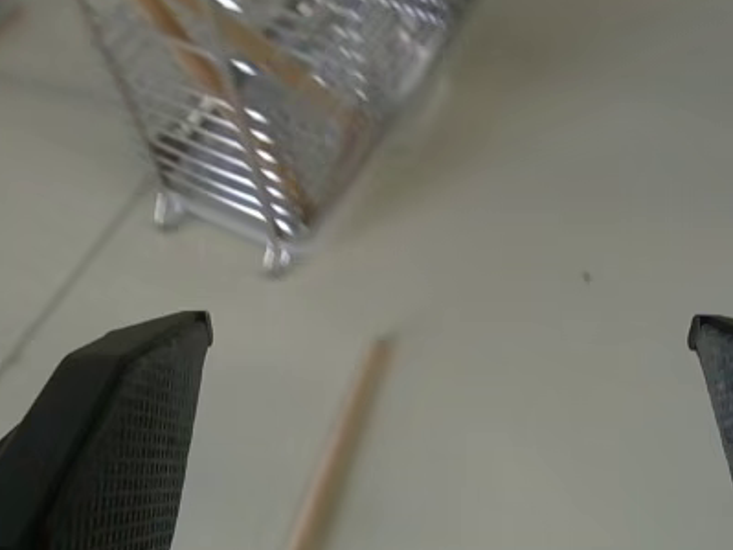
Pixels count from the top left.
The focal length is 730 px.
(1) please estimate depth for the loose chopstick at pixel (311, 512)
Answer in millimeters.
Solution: 245 mm
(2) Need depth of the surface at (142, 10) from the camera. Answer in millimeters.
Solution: 222 mm
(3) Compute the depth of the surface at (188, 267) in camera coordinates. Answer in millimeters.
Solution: 299 mm
